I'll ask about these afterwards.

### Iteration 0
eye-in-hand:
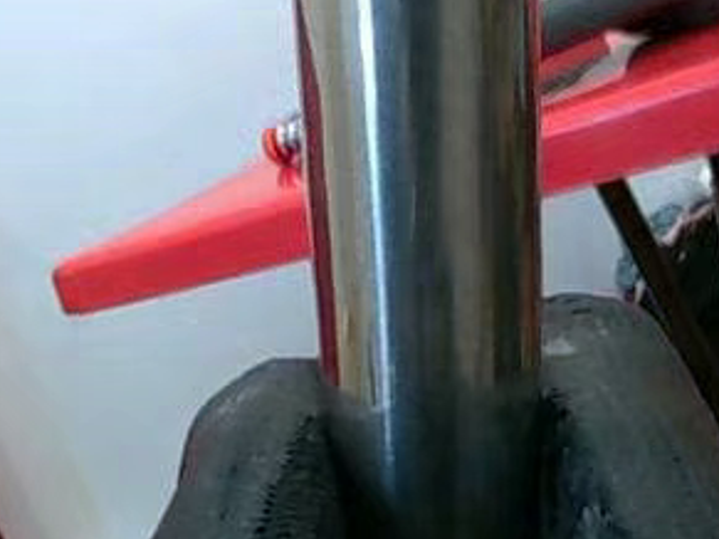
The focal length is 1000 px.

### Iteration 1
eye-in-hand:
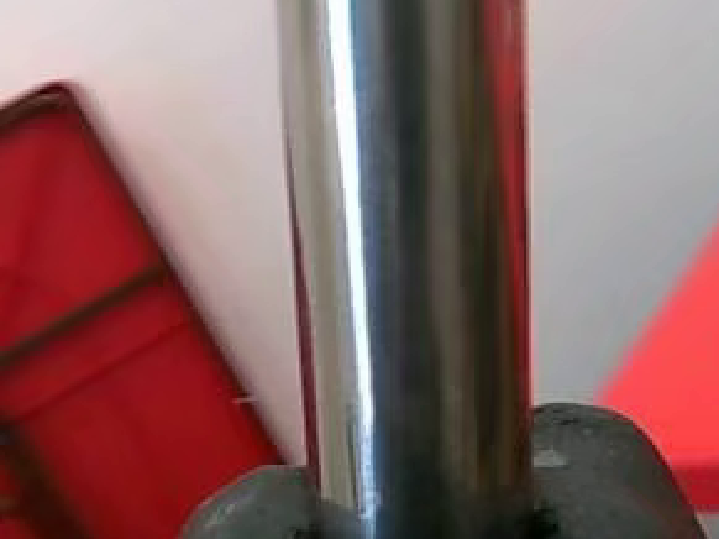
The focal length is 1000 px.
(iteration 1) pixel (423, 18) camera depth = 69 mm
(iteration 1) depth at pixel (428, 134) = 70 mm
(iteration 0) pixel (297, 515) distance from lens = 78 mm
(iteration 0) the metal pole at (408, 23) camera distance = 71 mm
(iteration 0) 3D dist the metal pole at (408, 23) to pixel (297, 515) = 38 mm
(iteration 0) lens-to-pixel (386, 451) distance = 78 mm
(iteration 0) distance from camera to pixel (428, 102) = 72 mm
